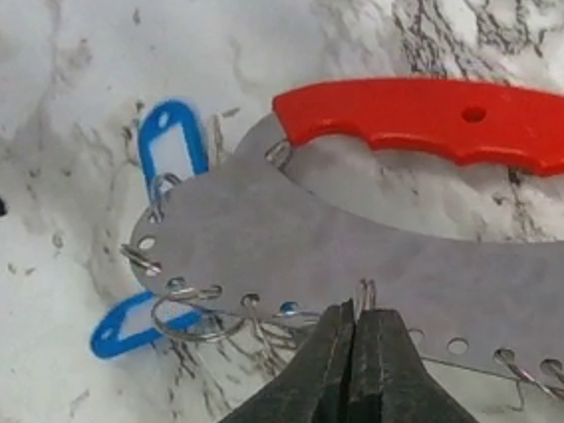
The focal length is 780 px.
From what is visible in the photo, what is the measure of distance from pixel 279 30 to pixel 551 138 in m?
0.098

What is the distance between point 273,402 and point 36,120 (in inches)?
8.62

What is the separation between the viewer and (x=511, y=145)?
0.653ft

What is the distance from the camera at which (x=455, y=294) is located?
17.1 centimetres

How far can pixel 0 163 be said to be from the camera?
29.5 cm

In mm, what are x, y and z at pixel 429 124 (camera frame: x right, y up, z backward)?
(40, 24, -210)

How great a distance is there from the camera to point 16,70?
300mm

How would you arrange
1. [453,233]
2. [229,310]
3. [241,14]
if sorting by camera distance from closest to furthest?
[229,310] < [453,233] < [241,14]

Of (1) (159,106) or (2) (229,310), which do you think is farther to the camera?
(1) (159,106)

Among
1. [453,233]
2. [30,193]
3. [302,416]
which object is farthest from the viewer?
[30,193]

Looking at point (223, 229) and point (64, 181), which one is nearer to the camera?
point (223, 229)

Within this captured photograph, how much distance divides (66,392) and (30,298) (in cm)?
3.5

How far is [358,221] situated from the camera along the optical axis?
191mm

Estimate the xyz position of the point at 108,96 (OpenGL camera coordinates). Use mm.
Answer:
(-58, 39, -279)

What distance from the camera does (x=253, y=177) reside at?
0.210m

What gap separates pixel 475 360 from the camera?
0.525 ft

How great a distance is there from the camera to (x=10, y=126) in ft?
0.972

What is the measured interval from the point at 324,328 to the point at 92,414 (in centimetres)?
14.9

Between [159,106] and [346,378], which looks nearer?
[346,378]

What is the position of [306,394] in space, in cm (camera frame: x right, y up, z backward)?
(0.3, -2.3, -9.9)

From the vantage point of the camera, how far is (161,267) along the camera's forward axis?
19.9cm

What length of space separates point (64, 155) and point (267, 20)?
3.35 inches

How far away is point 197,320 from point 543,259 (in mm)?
112
